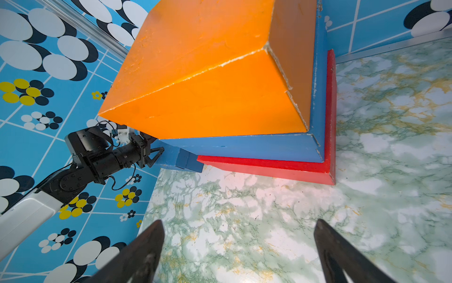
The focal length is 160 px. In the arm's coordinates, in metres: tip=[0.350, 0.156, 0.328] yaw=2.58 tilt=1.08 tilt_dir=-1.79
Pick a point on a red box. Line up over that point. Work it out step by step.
Red box: pixel (319, 173)
Going straight down, the gripper lands at: (316, 233)
Gap right in the image ≈ 0.039 m
Gap up in the image ≈ 0.081 m
Image right, in the arm's axes = (cos(yaw), sin(yaw)) = (cos(2.58), sin(2.58)) = (-0.846, 0.533)
Image up, in the arm's axes = (-sin(yaw), cos(yaw)) = (-0.533, -0.846)
Move = gap right × image right + gap up × image up = 0.039 × (-0.846, 0.533) + 0.081 × (-0.533, -0.846) = (-0.076, -0.048) m
New position = tip + move = (0.350, 0.156) + (-0.076, -0.048) = (0.274, 0.108) m
Length of the move = √((-0.076)² + (-0.048)²) = 0.090 m
Lined up already (within 0.02 m)? 0.090 ≥ 0.02, so no
